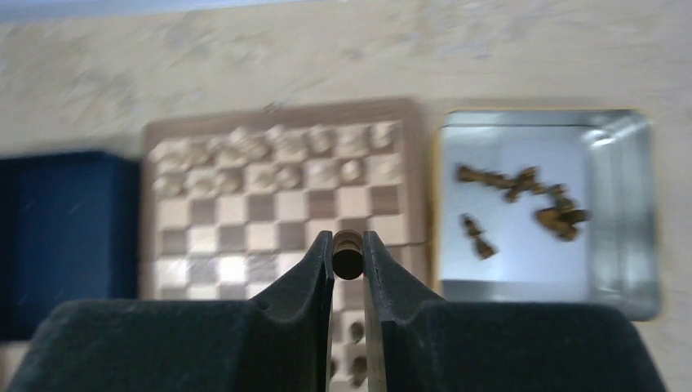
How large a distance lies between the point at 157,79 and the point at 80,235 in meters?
0.198

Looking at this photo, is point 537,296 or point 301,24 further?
point 301,24

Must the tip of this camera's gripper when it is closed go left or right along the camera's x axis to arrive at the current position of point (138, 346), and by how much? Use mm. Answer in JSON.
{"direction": "left", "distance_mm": 18}

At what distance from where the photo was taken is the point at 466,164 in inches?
14.16

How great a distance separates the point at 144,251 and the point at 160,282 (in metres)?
0.037

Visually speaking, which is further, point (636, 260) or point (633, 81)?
point (633, 81)

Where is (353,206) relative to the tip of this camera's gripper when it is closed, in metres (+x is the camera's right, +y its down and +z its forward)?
(0.003, -0.011, 0.194)

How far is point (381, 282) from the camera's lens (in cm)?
9.0

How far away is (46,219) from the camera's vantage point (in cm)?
40.1

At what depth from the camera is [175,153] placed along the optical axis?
363 mm

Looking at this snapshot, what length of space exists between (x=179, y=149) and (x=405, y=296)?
35.1 centimetres

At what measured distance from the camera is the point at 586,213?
322 millimetres

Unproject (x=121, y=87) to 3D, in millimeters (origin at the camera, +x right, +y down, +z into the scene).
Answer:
(-271, -134, 412)

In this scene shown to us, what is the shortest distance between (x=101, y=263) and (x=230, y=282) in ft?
0.538

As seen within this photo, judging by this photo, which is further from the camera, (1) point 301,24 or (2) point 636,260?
(1) point 301,24

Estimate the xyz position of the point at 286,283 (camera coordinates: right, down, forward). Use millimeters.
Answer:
(-17, 21, 89)

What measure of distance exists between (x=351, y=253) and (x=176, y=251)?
0.953ft

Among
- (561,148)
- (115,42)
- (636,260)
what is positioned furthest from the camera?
(115,42)

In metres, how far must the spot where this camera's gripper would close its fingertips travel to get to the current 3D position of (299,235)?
0.203

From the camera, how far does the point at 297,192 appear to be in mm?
351

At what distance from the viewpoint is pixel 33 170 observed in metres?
0.406

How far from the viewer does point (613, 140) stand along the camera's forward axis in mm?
347

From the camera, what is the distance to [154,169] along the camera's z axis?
1.209 feet

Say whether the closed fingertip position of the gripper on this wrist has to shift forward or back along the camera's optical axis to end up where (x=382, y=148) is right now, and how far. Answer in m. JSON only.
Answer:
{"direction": "forward", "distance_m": 0.198}

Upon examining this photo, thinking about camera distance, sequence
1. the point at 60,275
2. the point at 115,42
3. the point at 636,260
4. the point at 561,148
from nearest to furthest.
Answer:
the point at 636,260 → the point at 561,148 → the point at 60,275 → the point at 115,42

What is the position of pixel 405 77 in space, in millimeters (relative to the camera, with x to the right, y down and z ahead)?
(56, -134, 380)

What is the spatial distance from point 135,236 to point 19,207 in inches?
6.87
